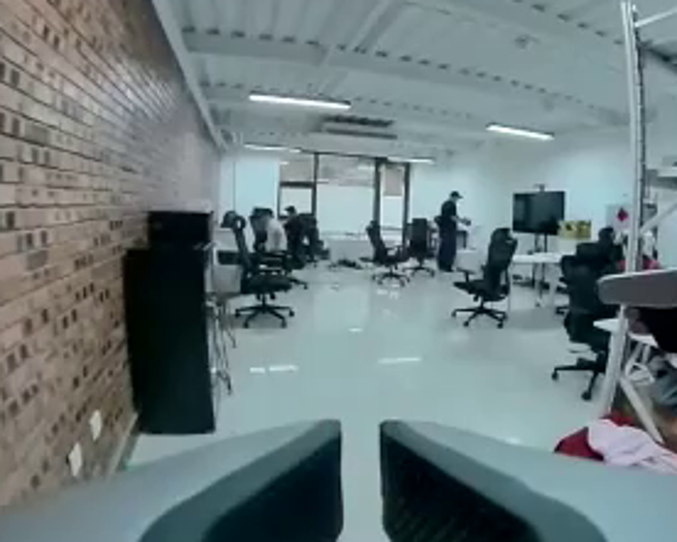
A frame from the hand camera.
point-to-point distance the point at (251, 354)–the point at (182, 1) (meters) = 3.4
the point at (224, 89) z-depth (meters) = 4.6
the point at (339, 155) depth (from camera) (meters) = 5.2
real distance the point at (133, 324) to the point at (339, 155) (meters) = 4.0
camera range to the point at (182, 1) (meters) = 2.7
depth margin the point at (332, 400) over the point at (133, 324) (meters) = 0.8
